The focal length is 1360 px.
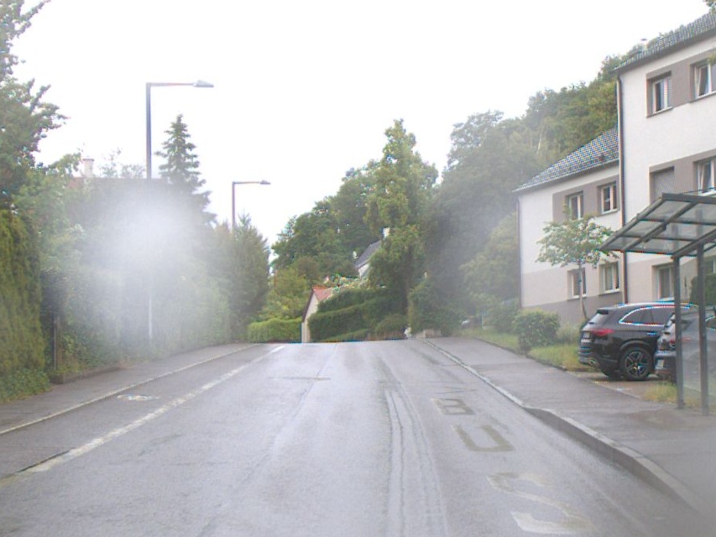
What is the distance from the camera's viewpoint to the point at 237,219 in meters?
69.3

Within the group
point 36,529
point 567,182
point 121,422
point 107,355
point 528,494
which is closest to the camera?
point 36,529

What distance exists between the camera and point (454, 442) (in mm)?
16693

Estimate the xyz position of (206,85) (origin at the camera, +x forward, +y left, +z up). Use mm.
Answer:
(42311, 4603, 5348)

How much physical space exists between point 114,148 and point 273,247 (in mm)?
20151

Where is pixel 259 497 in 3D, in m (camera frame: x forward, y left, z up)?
(12.08, 0.87, -1.94)

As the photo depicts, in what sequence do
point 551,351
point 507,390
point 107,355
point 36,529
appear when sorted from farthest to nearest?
point 551,351, point 107,355, point 507,390, point 36,529

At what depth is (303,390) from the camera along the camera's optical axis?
27162 mm

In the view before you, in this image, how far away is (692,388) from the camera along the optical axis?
2129 cm

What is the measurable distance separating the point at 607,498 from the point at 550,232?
41.4 metres

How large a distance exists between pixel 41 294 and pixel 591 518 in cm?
1802

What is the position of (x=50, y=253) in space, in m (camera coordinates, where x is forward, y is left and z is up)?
(30.63, 6.76, 0.30)

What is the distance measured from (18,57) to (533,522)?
1382 inches

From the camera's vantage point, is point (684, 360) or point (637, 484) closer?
point (637, 484)

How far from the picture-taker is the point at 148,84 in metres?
41.9

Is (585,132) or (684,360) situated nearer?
(684,360)

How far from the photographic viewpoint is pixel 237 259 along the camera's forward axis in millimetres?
67938

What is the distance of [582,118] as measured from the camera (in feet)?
208

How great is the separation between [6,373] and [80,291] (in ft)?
20.8

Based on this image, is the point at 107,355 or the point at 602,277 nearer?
the point at 107,355

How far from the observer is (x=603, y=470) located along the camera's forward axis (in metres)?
13.9

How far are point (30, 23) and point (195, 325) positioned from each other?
12.9 meters

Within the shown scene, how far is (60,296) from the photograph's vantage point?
29.0m
